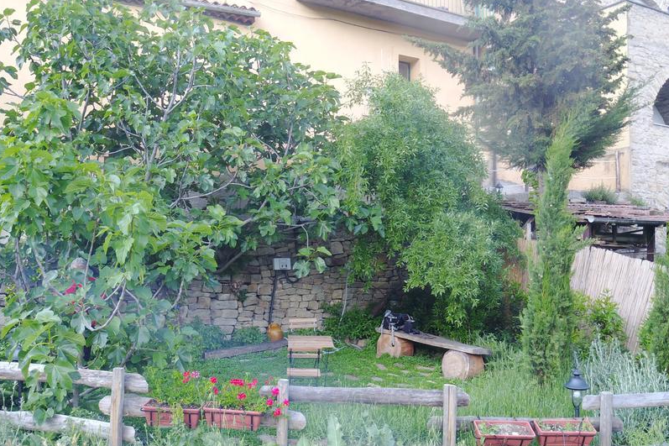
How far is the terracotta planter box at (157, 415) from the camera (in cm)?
458.2
